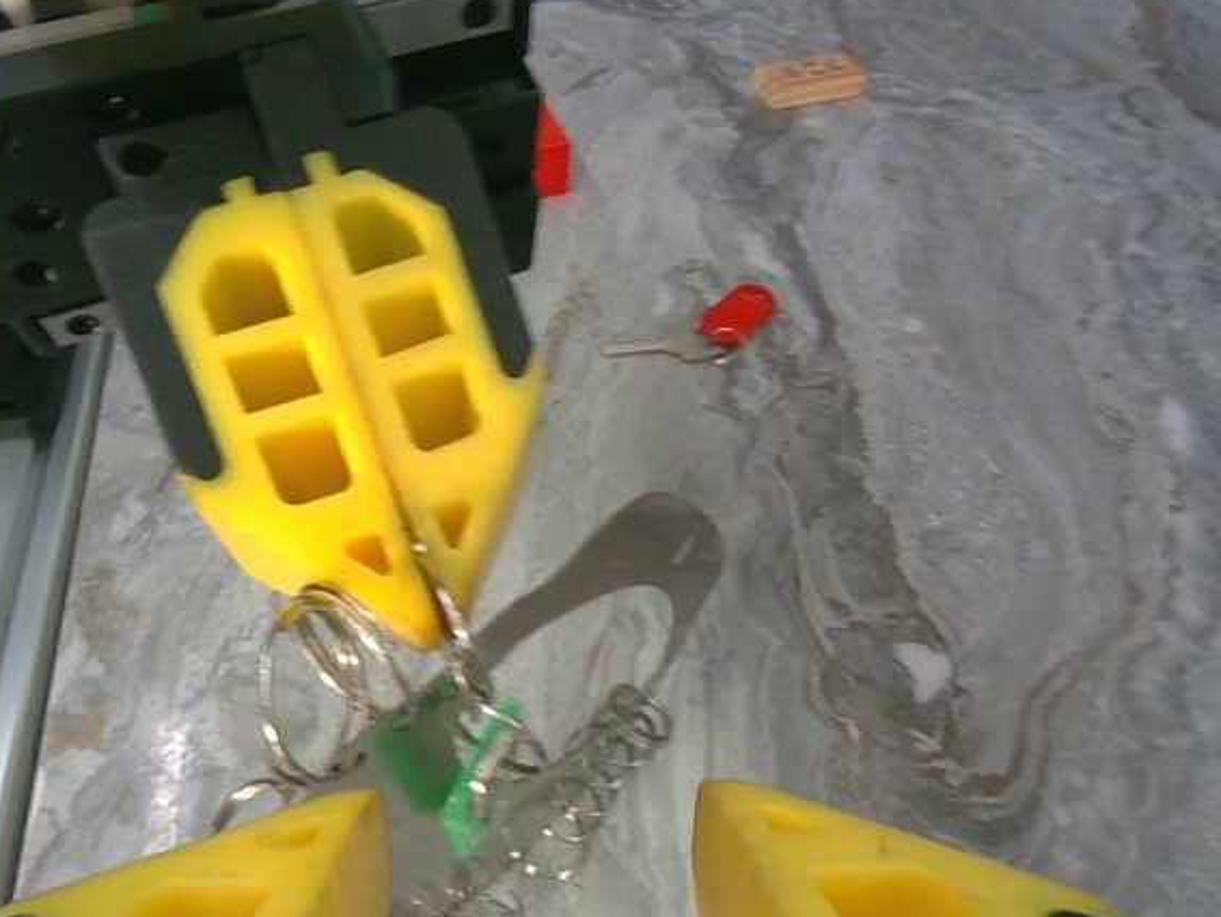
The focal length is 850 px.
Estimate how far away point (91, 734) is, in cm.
26.9
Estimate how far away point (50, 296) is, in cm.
13.7
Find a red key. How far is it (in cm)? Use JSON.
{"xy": [743, 311], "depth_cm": 38.4}
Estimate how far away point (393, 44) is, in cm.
13.3
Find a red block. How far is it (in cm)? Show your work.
Location: (557, 178)
Endpoints: (552, 113), (552, 195)
Apparent size = 195 − 113 = 82 px
Actual size ≈ 4.4 cm
Distance = focal length × actual size ÷ apparent size = 850 × 4.4 ÷ 82 = 45.6 cm
